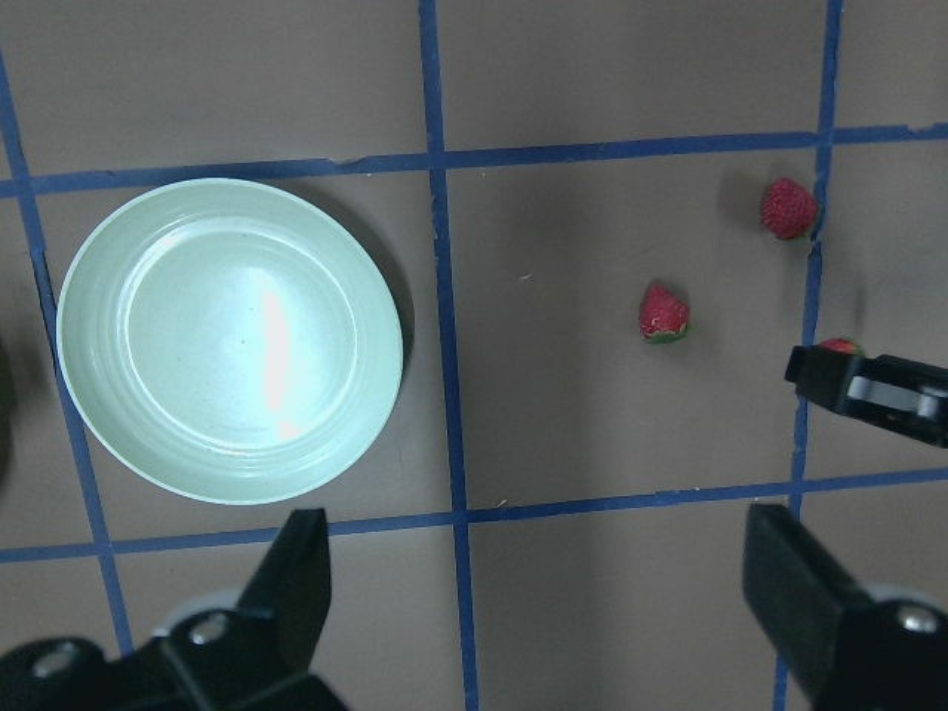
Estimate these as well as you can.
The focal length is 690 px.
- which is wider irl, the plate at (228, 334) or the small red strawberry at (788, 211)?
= plate
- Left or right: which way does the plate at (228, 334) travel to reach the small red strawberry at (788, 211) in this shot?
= right
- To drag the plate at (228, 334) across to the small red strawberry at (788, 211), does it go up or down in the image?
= up
